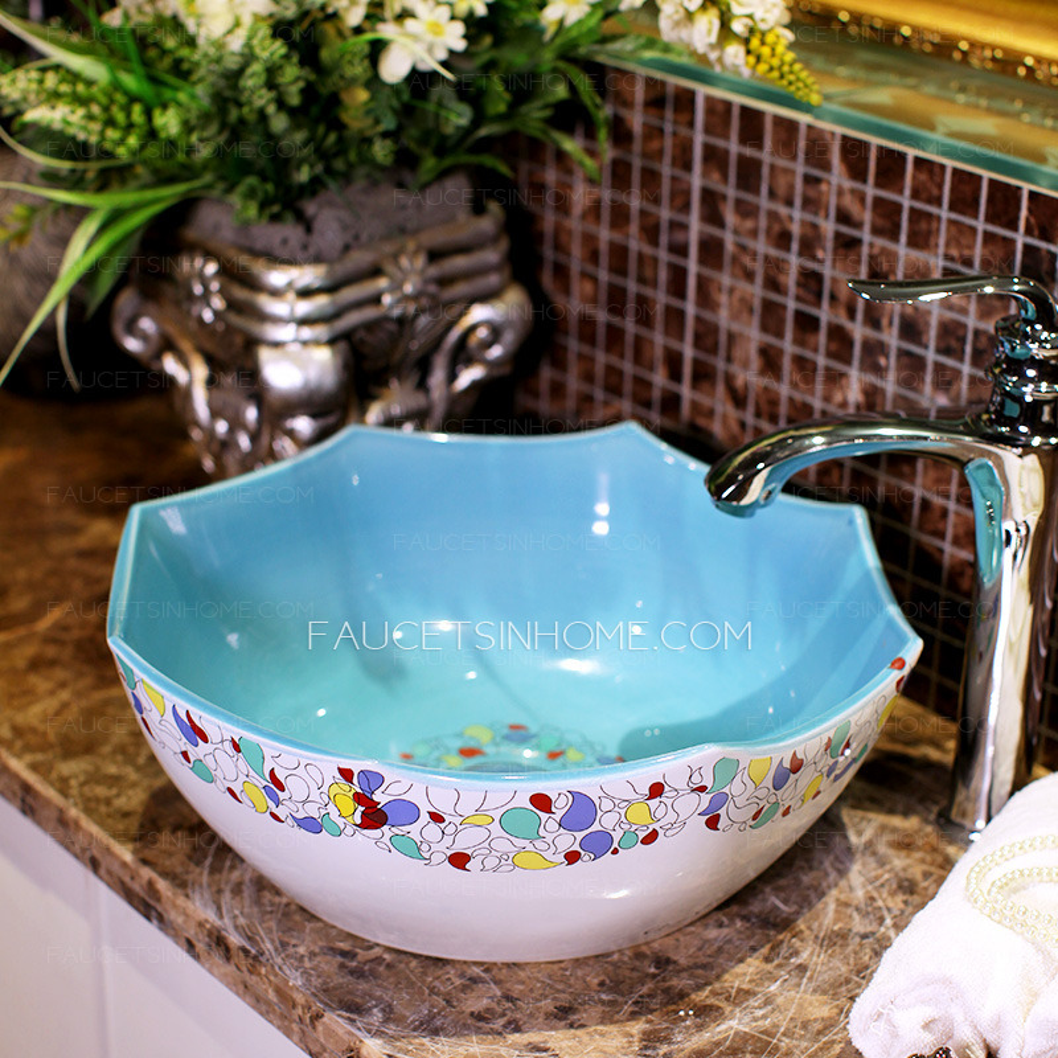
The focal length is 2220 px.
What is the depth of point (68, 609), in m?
1.310
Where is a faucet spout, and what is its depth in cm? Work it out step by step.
Location: (823, 445)
Edge pixels: (706, 479), (971, 426)
Size in the image = √((971 - 706)² + (479 - 426)²) = 270 px
Physical size ≈ 12.6 cm
Depth = focal length · physical size / size in the image = 2220 · 12.6 / 270 = 103.6 cm
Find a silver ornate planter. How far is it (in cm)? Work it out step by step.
Location: (323, 336)
Edge pixels: (128, 352), (529, 308)
Size in the image = √((529 - 128)² + (352 - 308)²) = 403 px
Physical size ≈ 23.3 cm
Depth = focal length · physical size / size in the image = 2220 · 23.3 / 403 = 128.4 cm
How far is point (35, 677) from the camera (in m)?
1.246
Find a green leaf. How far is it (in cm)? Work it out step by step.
Location: (587, 98)
Edge pixels: (564, 60), (609, 138)
Size in the image = √((609 - 564)² + (138 - 60)²) = 90 px
Physical size ≈ 5.1 cm
Depth = focal length · physical size / size in the image = 2220 · 5.1 / 90 = 125.8 cm
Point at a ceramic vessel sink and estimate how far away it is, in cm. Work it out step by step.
Location: (505, 683)
Edge pixels: (115, 656), (889, 702)
Size in the image = √((889 - 115)² + (702 - 656)²) = 775 px
Physical size ≈ 40.5 cm
Depth = focal length · physical size / size in the image = 2220 · 40.5 / 775 = 116.0 cm
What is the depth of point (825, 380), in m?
1.226
